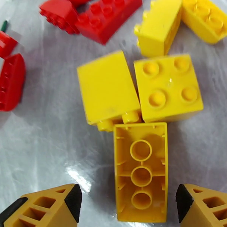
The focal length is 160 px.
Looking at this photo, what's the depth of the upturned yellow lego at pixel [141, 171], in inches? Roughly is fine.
About 4 in
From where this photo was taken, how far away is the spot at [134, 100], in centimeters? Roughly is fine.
About 9 cm
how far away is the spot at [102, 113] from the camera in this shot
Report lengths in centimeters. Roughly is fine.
About 9 cm
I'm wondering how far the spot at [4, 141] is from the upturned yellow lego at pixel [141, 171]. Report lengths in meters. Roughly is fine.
About 0.16 m
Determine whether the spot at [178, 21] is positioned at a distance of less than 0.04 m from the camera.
No
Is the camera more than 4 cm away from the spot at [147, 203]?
Yes
